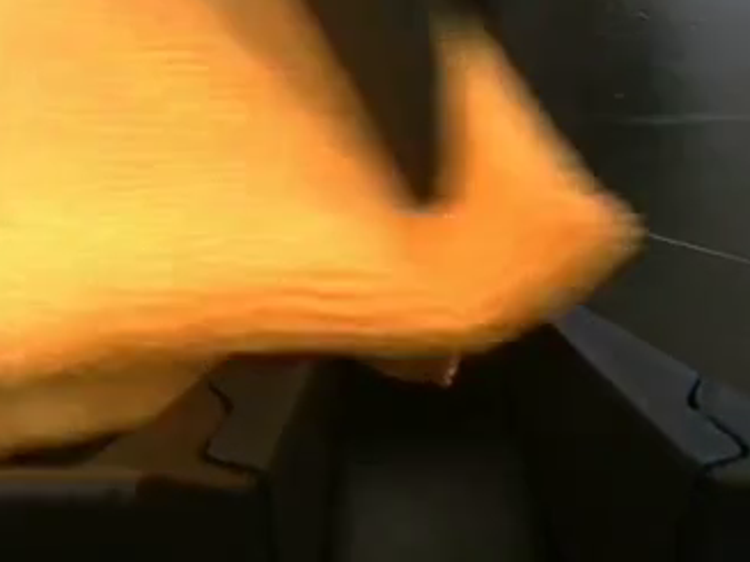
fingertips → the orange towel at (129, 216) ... 2 inches
